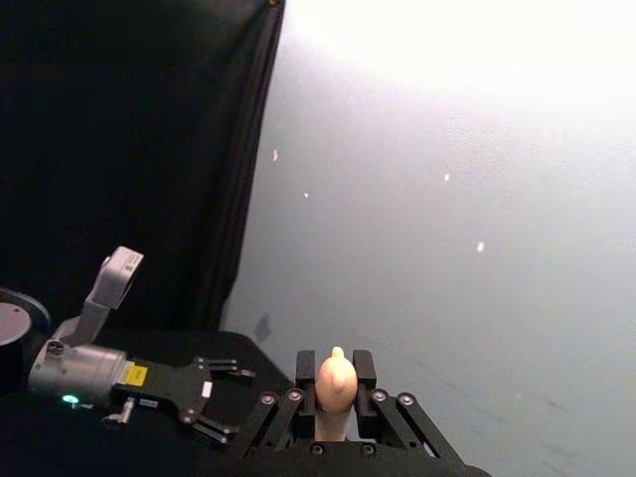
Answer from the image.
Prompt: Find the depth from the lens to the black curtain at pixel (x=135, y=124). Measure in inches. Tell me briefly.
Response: About 36.0 inches from the camera.

